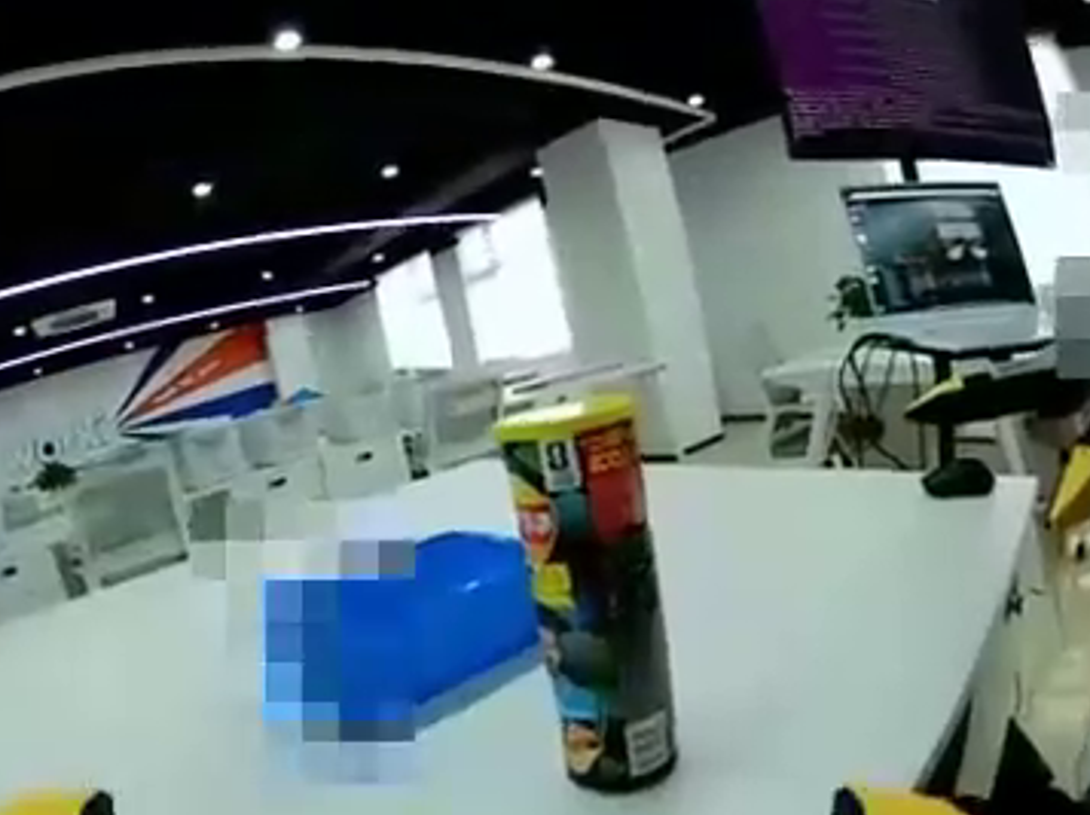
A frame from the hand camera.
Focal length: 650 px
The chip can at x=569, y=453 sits 27.9 centimeters from the camera.
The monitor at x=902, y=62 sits 65.6 centimeters from the camera.
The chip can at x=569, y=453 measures 5.7 centimeters across.
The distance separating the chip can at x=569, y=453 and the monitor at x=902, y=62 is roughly 96.9 centimeters.
